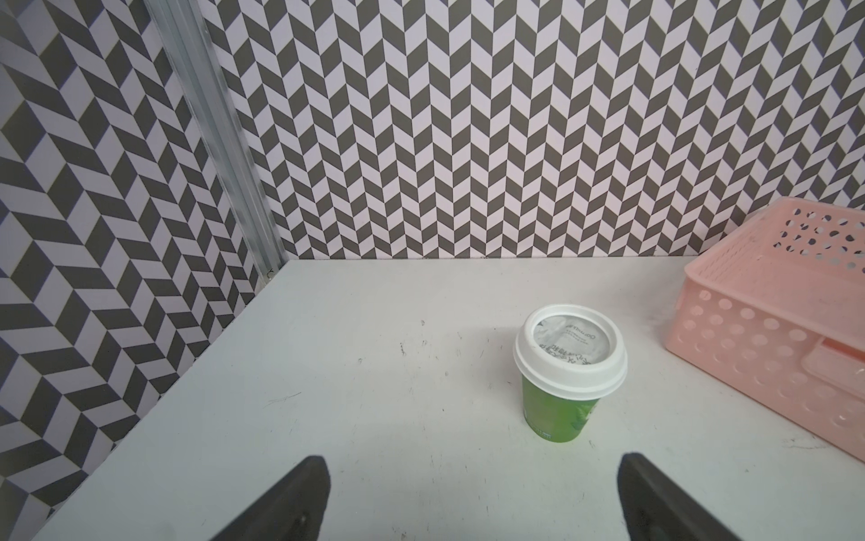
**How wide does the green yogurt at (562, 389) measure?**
Maybe 6.5 centimeters.

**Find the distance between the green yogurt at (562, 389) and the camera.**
The green yogurt at (562, 389) sits about 18.0 centimeters away.

